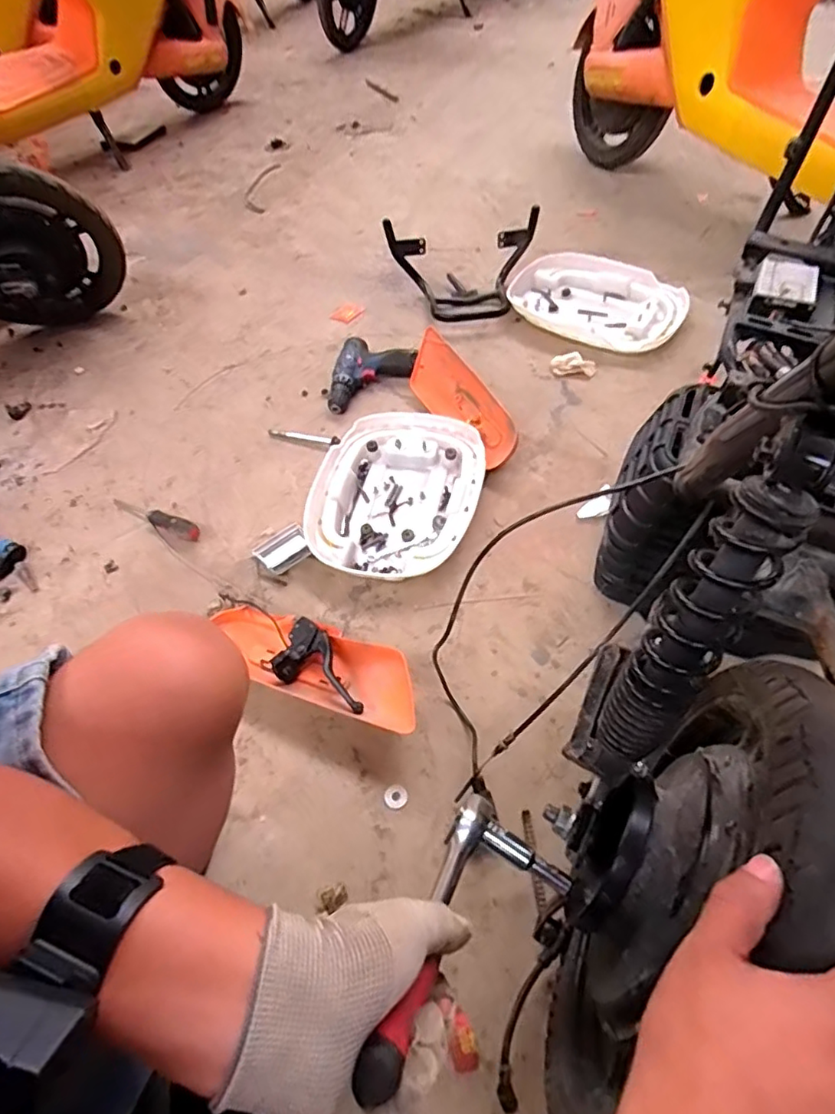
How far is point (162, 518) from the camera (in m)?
0.976
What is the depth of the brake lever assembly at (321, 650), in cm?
79.3
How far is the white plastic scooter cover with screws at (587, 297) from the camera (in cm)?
129.9
